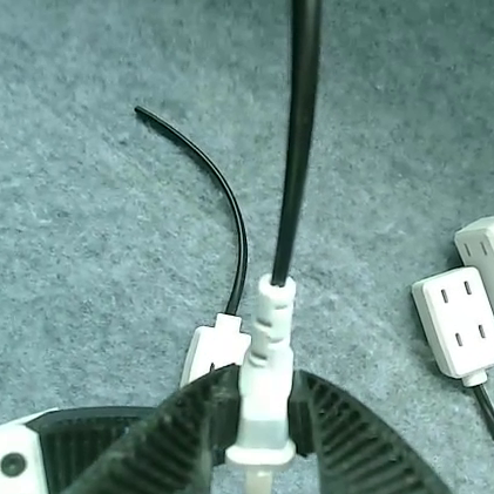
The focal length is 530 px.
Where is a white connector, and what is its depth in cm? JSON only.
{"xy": [451, 299], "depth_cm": 25.1}
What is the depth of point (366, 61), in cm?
28.3
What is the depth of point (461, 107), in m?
0.286
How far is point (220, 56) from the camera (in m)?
0.276
